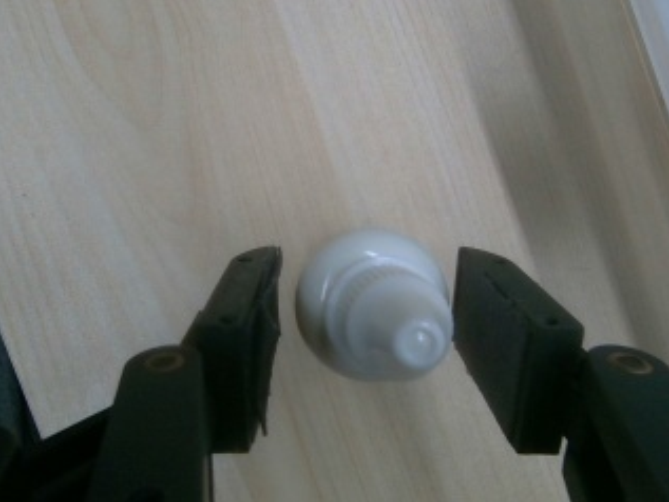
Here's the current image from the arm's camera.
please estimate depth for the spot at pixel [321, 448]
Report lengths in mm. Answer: roughly 142 mm
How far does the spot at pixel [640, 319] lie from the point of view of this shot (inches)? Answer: roughly 5.8 in
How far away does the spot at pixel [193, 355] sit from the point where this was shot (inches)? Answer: roughly 2.7 in
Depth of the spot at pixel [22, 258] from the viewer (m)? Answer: roughly 0.132 m
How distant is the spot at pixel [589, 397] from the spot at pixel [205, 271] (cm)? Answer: roughly 10.4 cm
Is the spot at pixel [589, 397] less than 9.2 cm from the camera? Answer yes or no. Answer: yes
